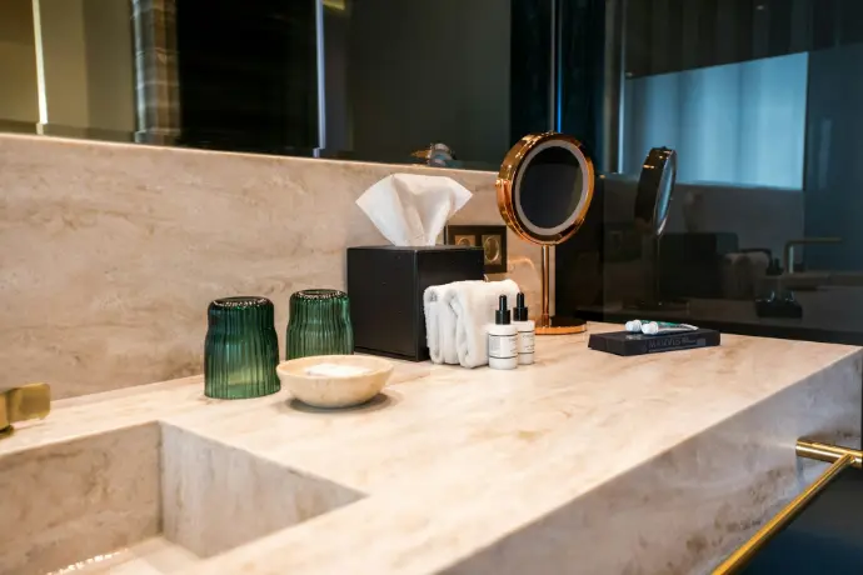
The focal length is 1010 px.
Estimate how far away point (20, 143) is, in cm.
96.5
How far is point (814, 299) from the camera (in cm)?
133.7
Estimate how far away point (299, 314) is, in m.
1.094
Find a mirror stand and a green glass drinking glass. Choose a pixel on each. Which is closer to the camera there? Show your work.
Mirror stand: pixel (545, 314), depth ≈ 139.4 cm
Green glass drinking glass: pixel (240, 349), depth ≈ 100.4 cm
Compare the depths: 100.4 < 139.4
Closer: green glass drinking glass
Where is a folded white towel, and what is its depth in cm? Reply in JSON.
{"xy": [463, 319], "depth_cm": 111.8}
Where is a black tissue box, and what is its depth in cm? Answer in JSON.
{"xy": [400, 293], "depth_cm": 116.4}
